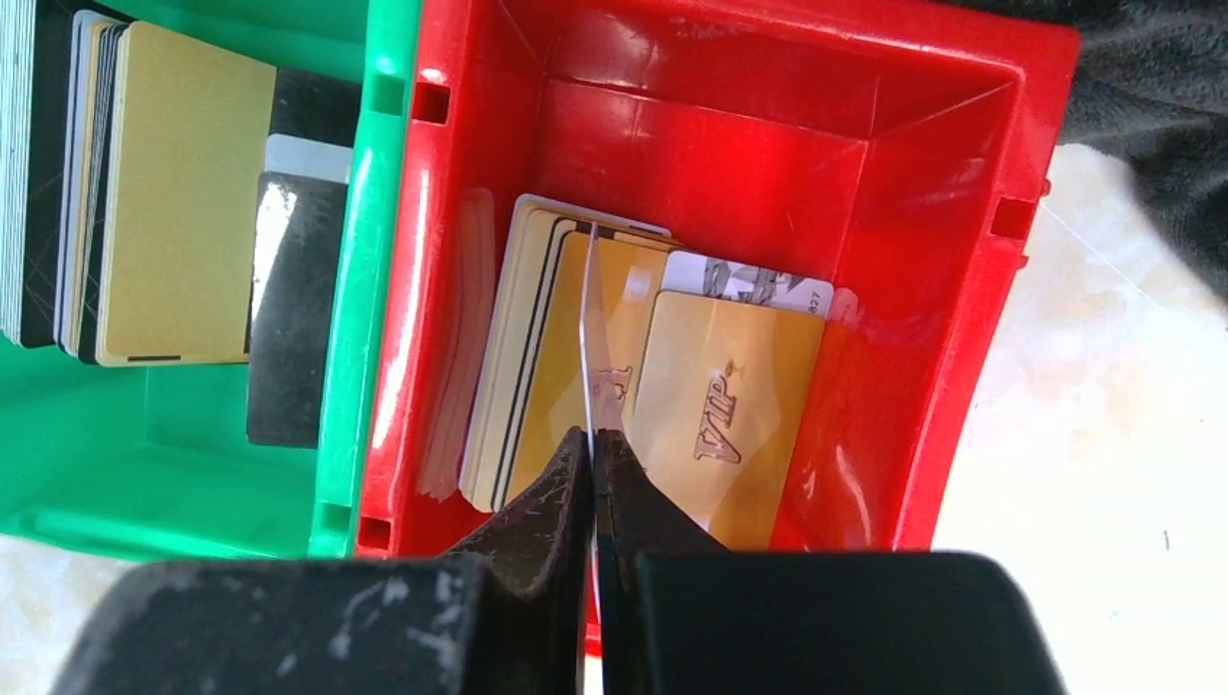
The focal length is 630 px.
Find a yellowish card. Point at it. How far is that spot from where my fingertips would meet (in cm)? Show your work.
Where the fingertips would meet: pixel (597, 438), depth: about 14.9 cm
Yellowish card: pixel (730, 351), depth: about 19.2 cm
Ahead = object depth - fingertip depth = 19.2 - 14.9 = 4.3 cm
Right of the fingertips: about 3.9 cm
Down from the fingertips: about -2.1 cm
Total distance = sqrt(ahead^2 + right^2 + down^2) = sqrt(4.3^2 + 3.9^2 + (-2.1)^2) = 6.2 cm
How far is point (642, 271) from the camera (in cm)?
18.1
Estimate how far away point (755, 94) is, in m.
0.162
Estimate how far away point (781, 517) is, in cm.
19.9
